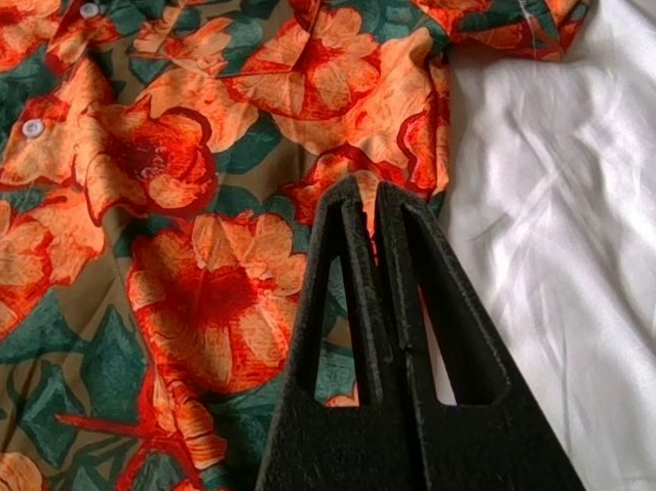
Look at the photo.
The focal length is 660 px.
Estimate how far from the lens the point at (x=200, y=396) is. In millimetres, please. Roughly 305 millimetres.
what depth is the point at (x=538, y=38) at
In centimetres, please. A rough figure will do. About 40 centimetres.
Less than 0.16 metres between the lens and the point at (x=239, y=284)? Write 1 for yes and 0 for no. 0
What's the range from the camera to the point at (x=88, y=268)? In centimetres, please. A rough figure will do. 35 centimetres from the camera.
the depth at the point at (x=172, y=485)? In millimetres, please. Close to 296 millimetres.
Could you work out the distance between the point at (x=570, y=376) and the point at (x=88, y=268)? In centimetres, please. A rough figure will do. About 25 centimetres apart.
